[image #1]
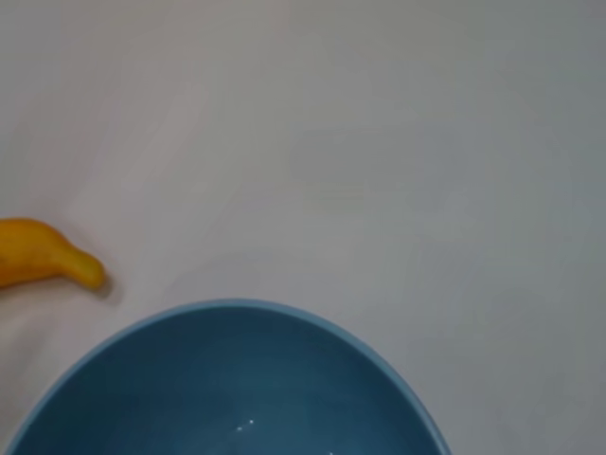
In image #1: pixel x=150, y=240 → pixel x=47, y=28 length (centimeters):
23
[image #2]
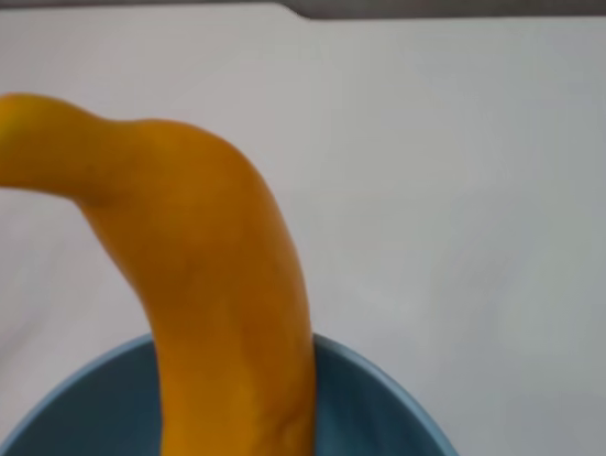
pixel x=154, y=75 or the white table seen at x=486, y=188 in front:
white table seen at x=486, y=188
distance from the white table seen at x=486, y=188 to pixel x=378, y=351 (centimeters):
10
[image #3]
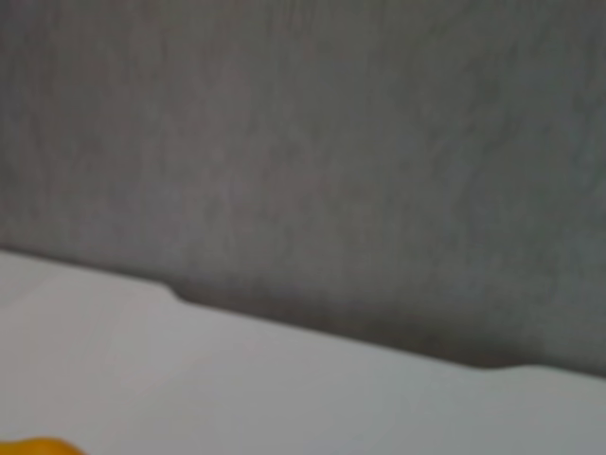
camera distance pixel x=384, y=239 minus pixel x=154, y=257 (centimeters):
-11
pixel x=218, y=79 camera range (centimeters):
48
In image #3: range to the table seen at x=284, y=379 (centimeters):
49
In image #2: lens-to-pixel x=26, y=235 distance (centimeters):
41
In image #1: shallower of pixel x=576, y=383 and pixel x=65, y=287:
pixel x=576, y=383
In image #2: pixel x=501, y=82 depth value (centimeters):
39
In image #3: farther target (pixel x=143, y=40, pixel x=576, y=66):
pixel x=143, y=40
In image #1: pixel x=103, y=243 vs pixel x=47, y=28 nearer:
pixel x=103, y=243
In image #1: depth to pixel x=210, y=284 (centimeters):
30
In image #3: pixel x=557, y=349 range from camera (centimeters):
48
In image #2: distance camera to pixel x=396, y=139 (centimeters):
38
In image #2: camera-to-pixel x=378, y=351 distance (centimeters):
30
